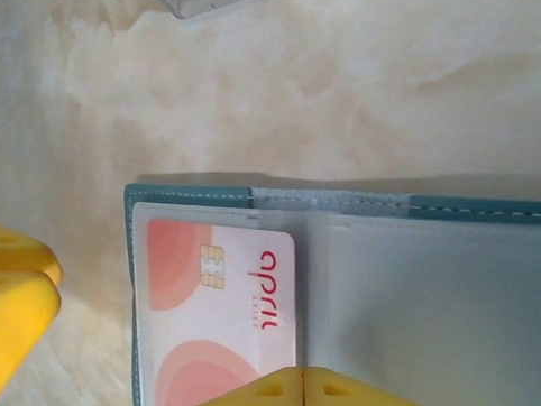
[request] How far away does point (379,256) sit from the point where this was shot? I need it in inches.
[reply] Roughly 3.7 inches.
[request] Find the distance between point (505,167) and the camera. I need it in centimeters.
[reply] About 7.9 centimeters from the camera.
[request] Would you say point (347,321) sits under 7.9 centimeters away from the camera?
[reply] no
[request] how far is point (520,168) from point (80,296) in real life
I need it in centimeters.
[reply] The distance is about 17.1 centimeters.
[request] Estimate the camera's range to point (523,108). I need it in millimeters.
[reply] Approximately 77 millimeters.
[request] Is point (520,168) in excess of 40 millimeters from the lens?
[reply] yes
